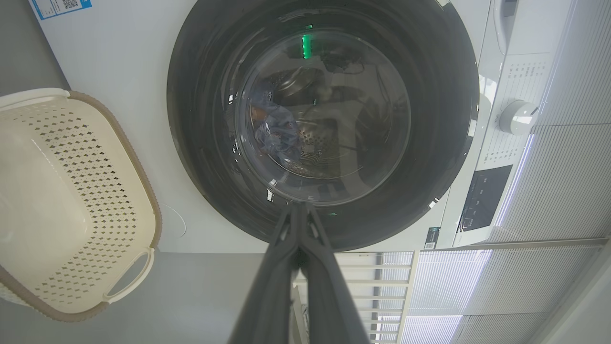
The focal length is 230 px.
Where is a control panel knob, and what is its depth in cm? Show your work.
Position in the image: (521, 112)
Opposite edges: (513, 134), (524, 101)
Apparent size = √((524 − 513)² + (134 − 101)²) = 35 px
Actual size ≈ 5.3 cm
Depth = focal length × actual size ÷ apparent size = 230 × 5.3 ÷ 35 = 34.8 cm
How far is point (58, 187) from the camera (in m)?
0.390
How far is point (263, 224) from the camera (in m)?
0.457
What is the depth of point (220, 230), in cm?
53.7
